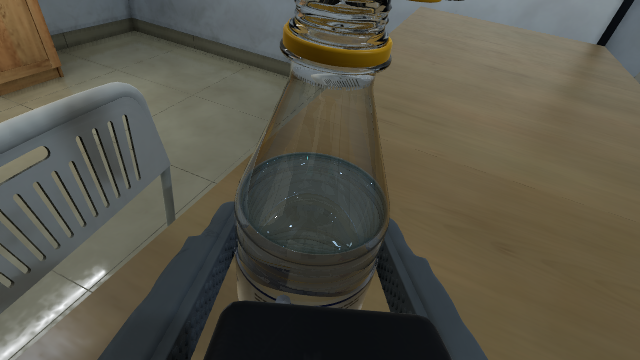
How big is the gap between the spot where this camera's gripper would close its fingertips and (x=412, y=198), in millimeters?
218

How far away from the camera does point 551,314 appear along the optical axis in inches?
10.51

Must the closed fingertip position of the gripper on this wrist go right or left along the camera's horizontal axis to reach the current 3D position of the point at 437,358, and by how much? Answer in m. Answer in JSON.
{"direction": "right", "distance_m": 0.020}

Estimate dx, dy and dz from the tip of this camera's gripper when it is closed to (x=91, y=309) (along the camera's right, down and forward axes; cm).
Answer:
(-14.9, 6.5, 5.9)

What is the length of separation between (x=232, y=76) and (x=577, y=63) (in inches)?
78.22

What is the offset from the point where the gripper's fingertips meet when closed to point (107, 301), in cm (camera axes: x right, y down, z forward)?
(-14.2, 6.2, 6.4)

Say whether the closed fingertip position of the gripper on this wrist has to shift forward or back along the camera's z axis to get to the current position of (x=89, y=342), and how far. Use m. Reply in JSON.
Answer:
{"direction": "forward", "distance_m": 0.043}

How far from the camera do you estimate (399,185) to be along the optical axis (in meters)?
0.373

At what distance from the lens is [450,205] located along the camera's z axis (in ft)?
1.170

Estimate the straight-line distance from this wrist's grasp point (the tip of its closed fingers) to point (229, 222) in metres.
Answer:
0.042

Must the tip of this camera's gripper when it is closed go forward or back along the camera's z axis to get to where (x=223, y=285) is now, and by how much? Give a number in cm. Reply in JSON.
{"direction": "forward", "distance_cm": 8.5}

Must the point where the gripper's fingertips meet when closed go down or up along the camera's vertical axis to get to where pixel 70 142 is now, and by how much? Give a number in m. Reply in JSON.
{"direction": "up", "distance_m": 0.067}

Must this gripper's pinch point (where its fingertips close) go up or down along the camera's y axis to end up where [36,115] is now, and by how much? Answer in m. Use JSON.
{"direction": "up", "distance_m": 0.092}

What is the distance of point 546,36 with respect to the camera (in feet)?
3.478

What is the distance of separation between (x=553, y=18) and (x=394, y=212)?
190.1cm

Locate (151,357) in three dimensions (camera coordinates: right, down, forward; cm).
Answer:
(-3.7, 3.9, 7.4)

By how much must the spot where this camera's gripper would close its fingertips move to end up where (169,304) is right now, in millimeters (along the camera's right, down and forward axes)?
(-34, 11, -78)

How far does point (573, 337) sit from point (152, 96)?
2.175 m

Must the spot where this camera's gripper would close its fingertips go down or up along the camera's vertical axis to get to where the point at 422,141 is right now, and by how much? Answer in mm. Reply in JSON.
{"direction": "up", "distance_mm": 75}

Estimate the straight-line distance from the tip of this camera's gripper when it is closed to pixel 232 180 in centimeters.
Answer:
19.8
